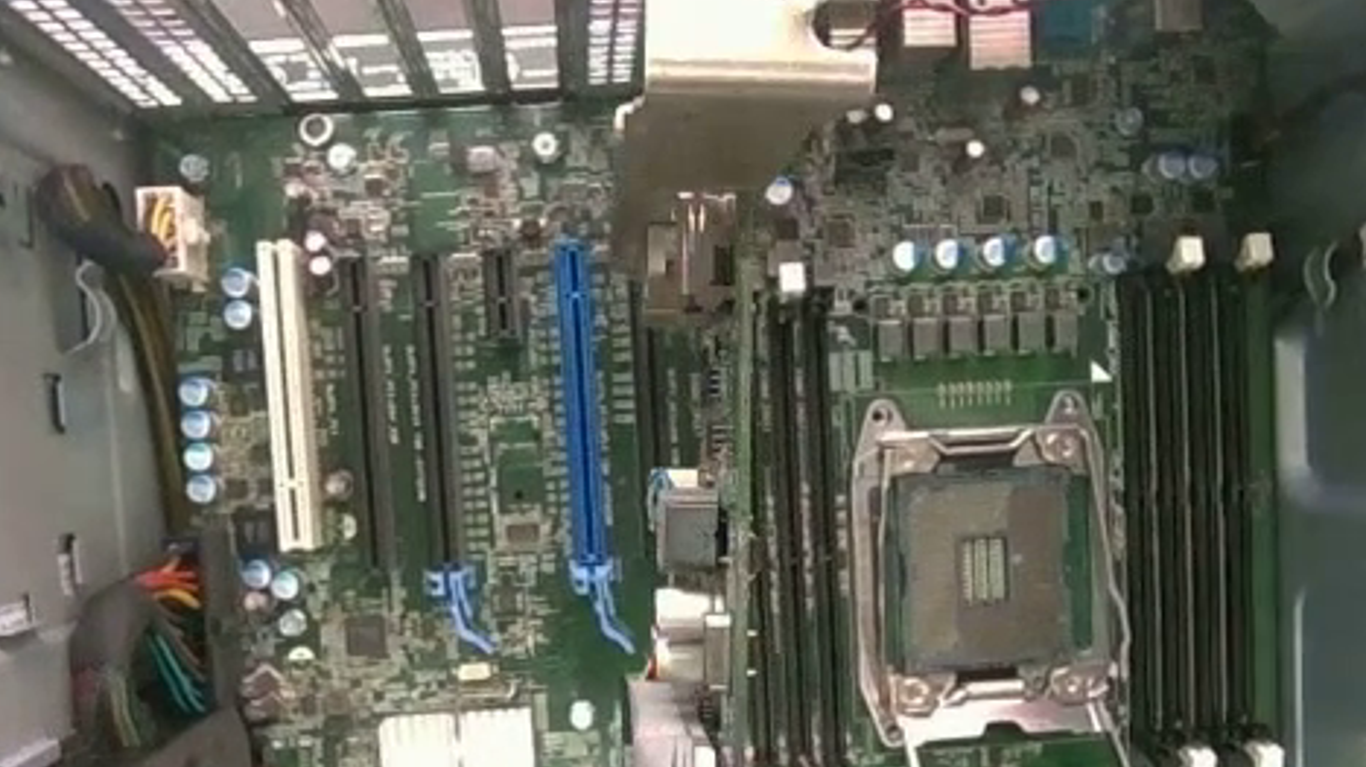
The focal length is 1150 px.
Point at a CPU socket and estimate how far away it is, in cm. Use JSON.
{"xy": [985, 573], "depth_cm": 33.9}
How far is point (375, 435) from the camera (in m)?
0.33
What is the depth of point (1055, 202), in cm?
33.4
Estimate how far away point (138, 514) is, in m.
0.31
